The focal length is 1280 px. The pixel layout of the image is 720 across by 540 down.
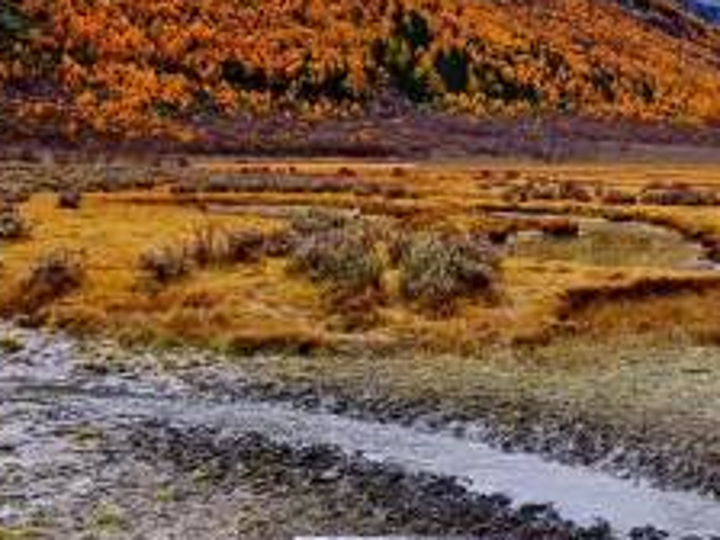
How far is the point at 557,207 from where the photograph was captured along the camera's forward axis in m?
75.8

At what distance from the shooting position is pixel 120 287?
44140 mm

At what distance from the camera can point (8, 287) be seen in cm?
4415

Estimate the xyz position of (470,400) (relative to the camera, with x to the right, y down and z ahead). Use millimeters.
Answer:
(2595, 2969, 29753)

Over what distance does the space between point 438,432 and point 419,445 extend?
1.18m

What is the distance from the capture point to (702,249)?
56.2 meters

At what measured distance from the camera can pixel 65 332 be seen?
39.2m

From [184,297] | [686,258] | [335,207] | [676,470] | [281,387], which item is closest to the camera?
[676,470]

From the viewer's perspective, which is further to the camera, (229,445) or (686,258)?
(686,258)

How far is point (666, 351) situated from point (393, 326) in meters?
8.22

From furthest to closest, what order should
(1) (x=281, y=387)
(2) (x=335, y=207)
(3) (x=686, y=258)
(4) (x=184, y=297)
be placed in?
(2) (x=335, y=207) → (3) (x=686, y=258) → (4) (x=184, y=297) → (1) (x=281, y=387)

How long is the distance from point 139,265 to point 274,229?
8.47 meters

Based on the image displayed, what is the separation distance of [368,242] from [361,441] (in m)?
22.6

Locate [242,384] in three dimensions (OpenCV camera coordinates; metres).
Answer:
(-2.85, 2.79, 32.71)

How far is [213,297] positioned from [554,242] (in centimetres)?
2119

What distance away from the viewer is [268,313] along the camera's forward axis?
4017 cm

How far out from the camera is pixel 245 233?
171ft

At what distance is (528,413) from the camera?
93.3 feet

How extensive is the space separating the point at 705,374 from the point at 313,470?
1181 cm

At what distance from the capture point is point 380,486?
75.9 feet

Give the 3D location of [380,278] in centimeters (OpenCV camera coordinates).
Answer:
(76, 24, 4344)

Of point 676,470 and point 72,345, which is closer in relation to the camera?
point 676,470

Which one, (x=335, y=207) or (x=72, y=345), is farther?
(x=335, y=207)
